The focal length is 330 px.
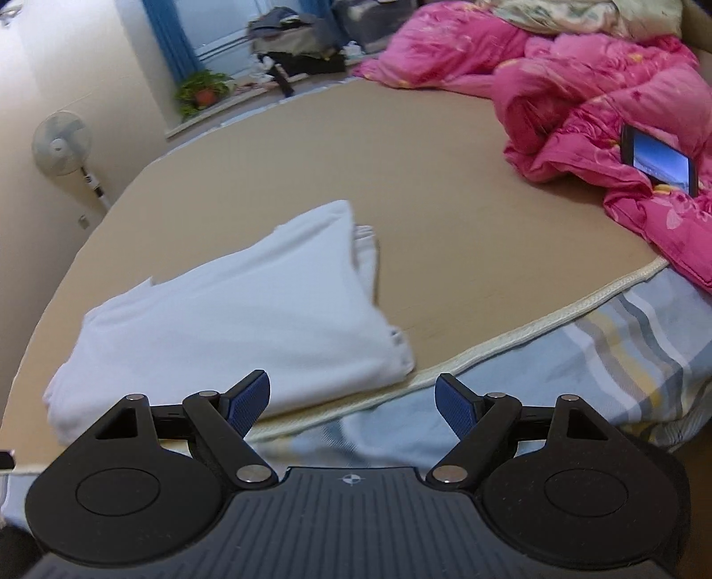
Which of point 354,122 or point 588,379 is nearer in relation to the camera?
point 588,379

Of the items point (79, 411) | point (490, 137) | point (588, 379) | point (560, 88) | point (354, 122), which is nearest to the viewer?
point (588, 379)

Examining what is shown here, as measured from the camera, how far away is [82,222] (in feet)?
5.373

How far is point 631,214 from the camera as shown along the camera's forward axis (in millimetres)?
309

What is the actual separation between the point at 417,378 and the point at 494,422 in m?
0.198

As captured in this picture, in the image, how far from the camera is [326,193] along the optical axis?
0.531m

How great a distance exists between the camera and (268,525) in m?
0.043

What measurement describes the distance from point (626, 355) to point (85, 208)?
2620mm

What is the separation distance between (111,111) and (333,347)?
7.522 feet

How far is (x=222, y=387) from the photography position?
0.948 feet

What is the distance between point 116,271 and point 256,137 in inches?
24.68

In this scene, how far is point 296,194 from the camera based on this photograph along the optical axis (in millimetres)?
560

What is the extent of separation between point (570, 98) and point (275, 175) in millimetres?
578

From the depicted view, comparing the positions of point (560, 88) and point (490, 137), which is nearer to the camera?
point (560, 88)

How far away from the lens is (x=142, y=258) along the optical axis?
1.858 feet

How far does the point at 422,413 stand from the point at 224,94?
246.3 centimetres

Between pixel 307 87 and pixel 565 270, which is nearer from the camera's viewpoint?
pixel 565 270

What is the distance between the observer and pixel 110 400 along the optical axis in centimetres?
28.9

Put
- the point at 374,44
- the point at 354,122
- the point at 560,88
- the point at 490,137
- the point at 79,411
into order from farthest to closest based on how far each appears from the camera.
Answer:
the point at 374,44, the point at 354,122, the point at 490,137, the point at 560,88, the point at 79,411

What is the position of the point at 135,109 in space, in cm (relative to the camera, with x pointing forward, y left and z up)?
(151.4, 138.5, 120.1)

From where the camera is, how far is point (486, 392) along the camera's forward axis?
0.805 feet

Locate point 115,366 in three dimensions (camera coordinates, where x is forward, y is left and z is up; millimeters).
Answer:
(323, 290, -82)

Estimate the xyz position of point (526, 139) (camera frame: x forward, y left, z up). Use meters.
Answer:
(0.403, -0.256, 0.237)
